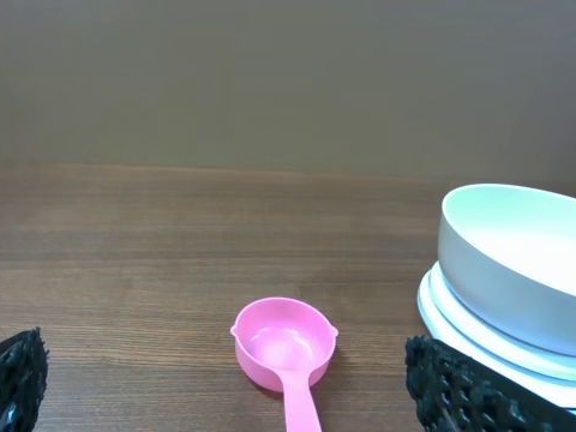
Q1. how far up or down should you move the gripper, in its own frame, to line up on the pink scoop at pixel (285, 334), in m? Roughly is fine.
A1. Down: 0.15 m

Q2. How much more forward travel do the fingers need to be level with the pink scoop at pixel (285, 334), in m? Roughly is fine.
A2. 0.17 m

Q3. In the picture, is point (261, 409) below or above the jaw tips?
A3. Below

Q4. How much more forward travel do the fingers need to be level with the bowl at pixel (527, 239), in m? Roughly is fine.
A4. 0.24 m

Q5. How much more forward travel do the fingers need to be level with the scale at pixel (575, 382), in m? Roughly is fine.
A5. 0.12 m

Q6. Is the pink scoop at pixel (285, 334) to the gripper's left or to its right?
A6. Right

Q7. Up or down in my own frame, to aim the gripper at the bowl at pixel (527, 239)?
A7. Down

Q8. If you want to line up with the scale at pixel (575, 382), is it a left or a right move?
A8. Right

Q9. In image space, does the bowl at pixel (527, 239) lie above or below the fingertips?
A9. Above

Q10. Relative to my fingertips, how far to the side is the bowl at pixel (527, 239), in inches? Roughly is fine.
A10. Right: 11 in

